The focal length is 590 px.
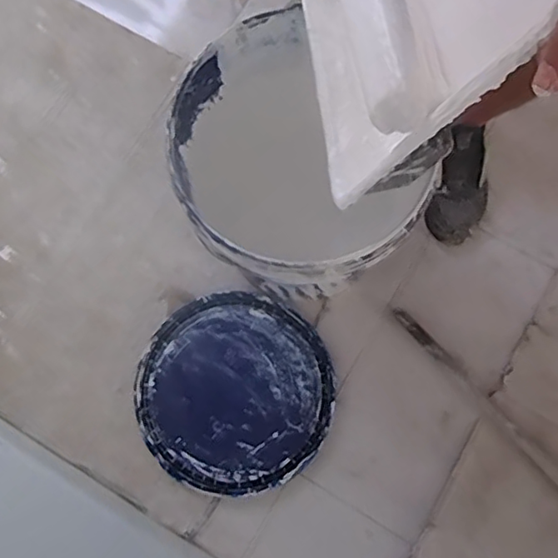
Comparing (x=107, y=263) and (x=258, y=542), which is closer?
(x=258, y=542)

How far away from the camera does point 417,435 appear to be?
0.931 meters

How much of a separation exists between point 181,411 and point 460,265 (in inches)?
20.00

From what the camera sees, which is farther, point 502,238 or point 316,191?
point 502,238

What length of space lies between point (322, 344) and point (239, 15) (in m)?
0.585

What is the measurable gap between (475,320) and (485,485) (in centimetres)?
25.9

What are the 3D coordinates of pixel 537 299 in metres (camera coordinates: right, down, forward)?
(0.421, 0.033, 0.964)

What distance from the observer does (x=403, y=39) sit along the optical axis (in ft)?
1.363

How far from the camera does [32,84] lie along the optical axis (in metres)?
1.076

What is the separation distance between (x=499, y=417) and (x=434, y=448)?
11.3 centimetres

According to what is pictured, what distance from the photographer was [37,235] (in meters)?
0.990

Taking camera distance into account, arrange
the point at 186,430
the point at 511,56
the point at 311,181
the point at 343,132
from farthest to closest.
the point at 186,430, the point at 311,181, the point at 343,132, the point at 511,56

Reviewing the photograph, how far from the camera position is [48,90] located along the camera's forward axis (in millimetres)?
1070

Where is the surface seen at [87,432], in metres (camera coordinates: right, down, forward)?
(-0.314, 0.253, 0.972)

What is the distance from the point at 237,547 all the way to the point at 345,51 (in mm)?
725

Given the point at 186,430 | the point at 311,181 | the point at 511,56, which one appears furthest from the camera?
the point at 186,430

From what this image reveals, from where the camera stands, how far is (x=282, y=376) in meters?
0.953

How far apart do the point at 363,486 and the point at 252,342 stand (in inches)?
11.17

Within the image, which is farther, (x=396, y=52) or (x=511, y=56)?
(x=396, y=52)

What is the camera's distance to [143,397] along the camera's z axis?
0.957 meters

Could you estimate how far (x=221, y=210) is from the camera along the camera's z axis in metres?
0.831

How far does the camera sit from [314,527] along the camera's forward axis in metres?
0.911

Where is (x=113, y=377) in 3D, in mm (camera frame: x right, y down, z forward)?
(-270, 161, 966)
